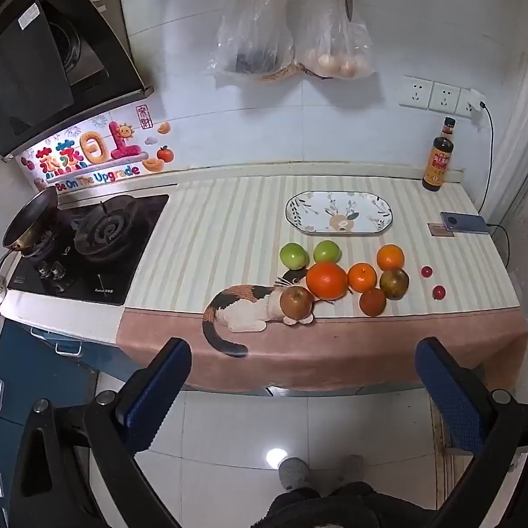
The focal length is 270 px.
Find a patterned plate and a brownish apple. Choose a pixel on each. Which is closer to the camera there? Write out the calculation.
Patterned plate: at (318, 211), depth ≈ 70.5 cm
Brownish apple: at (296, 301), depth ≈ 49.8 cm
Compare the depths: 49.8 < 70.5
Answer: brownish apple
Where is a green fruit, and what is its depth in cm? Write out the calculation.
Location: (294, 256)
Edges: (284, 245), (302, 267)
Size in the image = √((302 − 284)² + (267 − 245)²) = 28 px
True size ≈ 6.1 cm
Distance from the camera = focal length × true size / size in the image = 270 × 6.1 / 28 = 58.8 cm
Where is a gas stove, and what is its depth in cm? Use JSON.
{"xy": [87, 256], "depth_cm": 61.1}
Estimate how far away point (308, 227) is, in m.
0.667
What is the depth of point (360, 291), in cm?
55.0
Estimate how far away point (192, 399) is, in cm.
109.6
